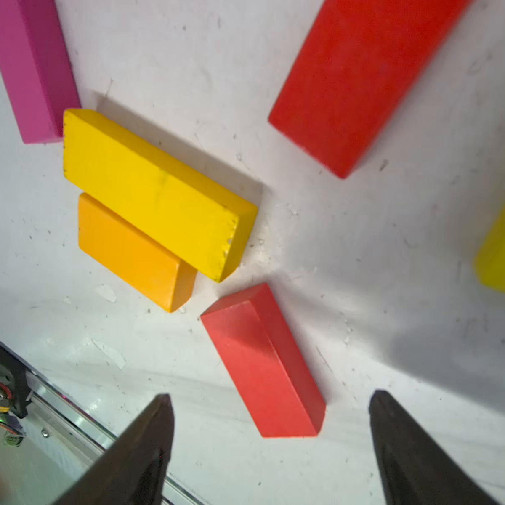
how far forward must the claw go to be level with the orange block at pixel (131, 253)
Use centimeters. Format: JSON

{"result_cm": 5}

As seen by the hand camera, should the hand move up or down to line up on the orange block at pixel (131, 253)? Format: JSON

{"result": "up"}

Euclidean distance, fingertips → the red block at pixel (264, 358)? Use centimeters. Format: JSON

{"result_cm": 2}

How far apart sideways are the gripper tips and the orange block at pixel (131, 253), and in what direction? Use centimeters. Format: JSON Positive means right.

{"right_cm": -6}

